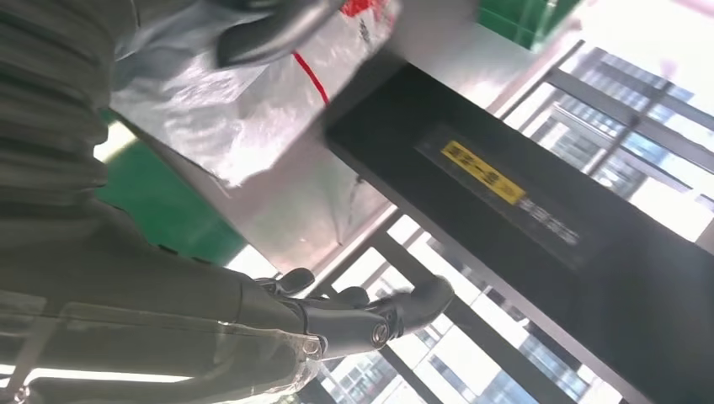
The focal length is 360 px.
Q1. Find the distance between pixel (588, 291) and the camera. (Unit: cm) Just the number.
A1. 28.9

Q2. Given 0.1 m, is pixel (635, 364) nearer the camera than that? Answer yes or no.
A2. no

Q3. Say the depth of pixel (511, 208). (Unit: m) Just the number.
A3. 0.327

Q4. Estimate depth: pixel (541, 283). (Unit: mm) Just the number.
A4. 296

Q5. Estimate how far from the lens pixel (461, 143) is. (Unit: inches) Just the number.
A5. 14.2

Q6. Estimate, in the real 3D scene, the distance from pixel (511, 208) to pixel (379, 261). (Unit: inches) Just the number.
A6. 84.2

